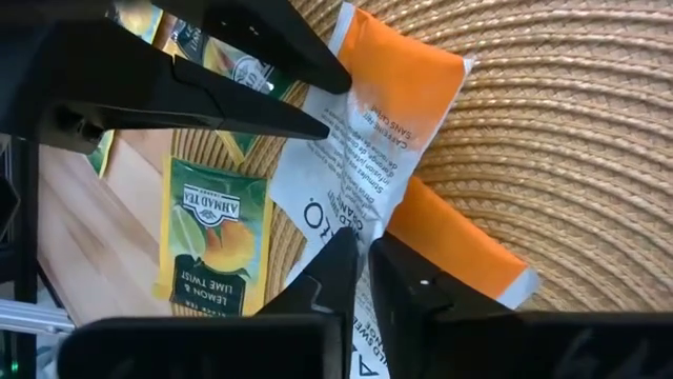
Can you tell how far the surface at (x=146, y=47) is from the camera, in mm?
Approx. 81 millimetres.

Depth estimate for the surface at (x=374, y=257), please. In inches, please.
Approx. 3.7 inches.

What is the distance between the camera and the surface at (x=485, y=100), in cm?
Approx. 9.4 centimetres.

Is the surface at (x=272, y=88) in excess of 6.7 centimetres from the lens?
Yes.

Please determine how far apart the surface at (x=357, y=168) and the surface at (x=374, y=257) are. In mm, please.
Approx. 29 millimetres.

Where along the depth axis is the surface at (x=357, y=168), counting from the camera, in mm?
Approx. 109 millimetres.

